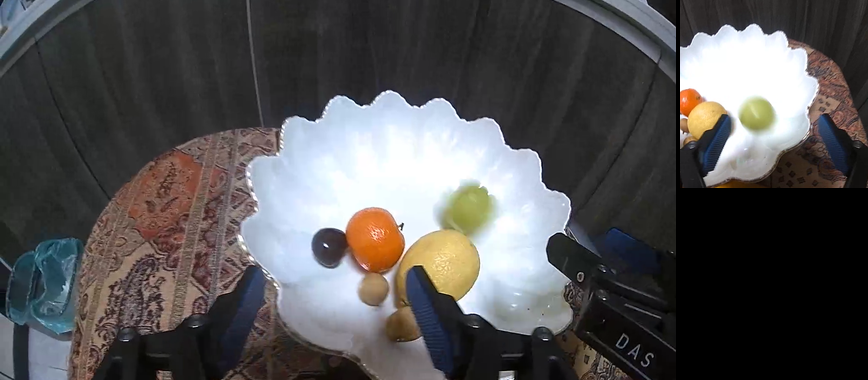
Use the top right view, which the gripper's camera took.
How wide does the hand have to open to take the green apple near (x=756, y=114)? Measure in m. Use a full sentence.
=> From the image, the width of the green apple near (x=756, y=114) is estimated at 0.050 m.
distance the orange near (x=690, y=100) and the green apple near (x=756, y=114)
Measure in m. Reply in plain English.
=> Straight-line distance, the orange near (x=690, y=100) to the green apple near (x=756, y=114): 0.103 m.
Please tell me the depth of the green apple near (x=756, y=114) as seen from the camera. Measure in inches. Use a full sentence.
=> The green apple near (x=756, y=114) appears at a camera distance of 7.1 in.
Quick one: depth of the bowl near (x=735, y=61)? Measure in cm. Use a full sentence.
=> The depth of the bowl near (x=735, y=61) is 27.8 cm.
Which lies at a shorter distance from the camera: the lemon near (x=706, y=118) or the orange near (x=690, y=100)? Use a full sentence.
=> Comparing the lemon near (x=706, y=118) and the orange near (x=690, y=100), the smaller distance from the camera belongs to the lemon.
